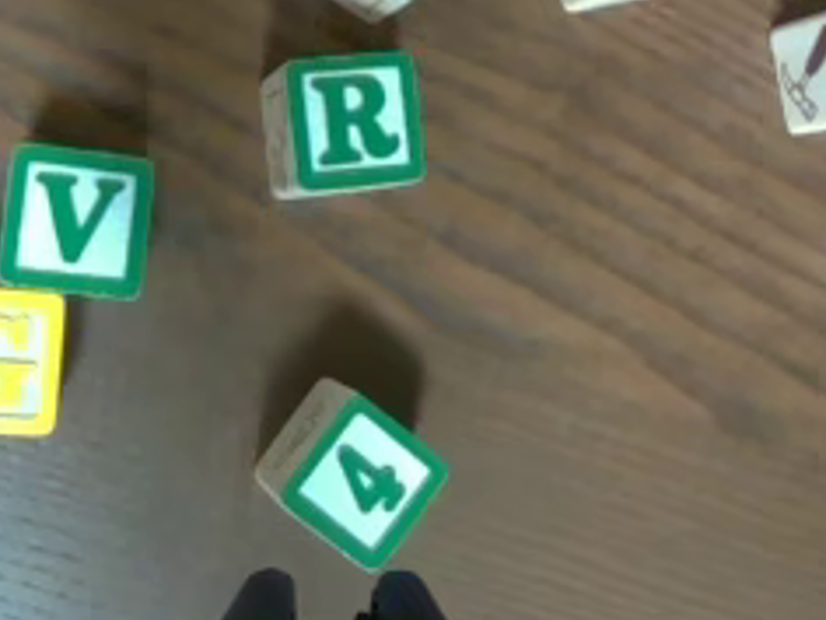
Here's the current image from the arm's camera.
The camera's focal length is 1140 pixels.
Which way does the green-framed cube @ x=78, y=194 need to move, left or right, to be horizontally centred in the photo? right
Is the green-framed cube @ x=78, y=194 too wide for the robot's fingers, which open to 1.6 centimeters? yep
